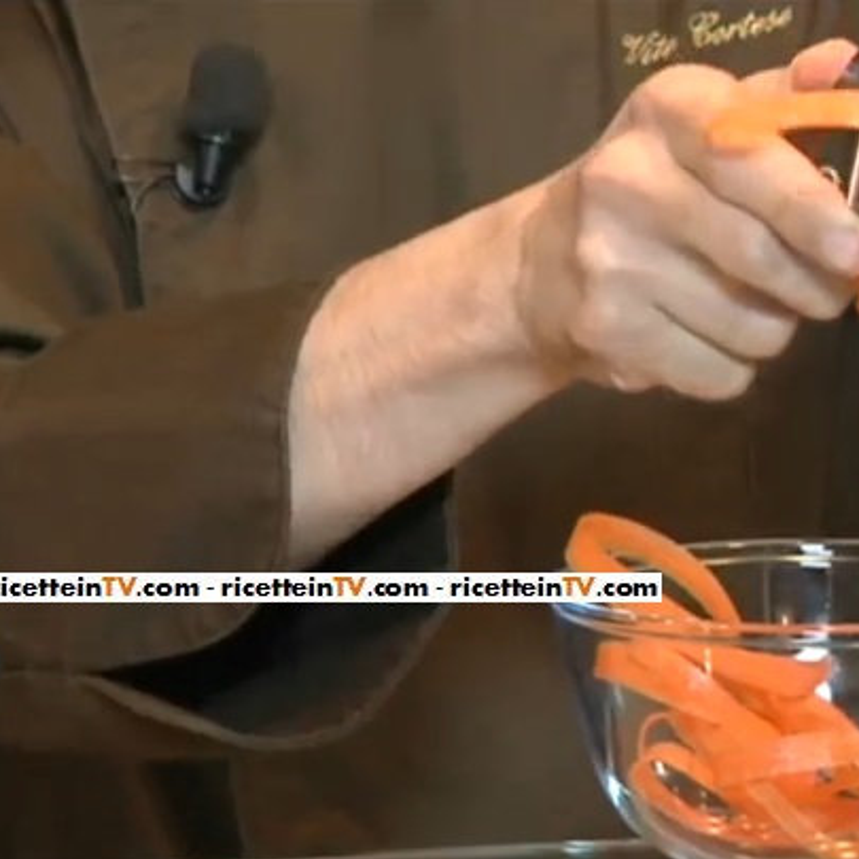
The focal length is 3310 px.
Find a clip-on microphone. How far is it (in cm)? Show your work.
Location: (219, 121)
Endpoints: (198, 208), (240, 47)
Span in pixels = √((240 - 198)² + (208 - 47)²) = 166 px
Physical span ≈ 5.5 cm
Depth = focal length × physical span / span in pixels = 3310 × 5.5 / 166 = 109.7 cm
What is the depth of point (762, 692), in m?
0.806
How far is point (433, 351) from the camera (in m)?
0.938
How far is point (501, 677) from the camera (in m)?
1.129
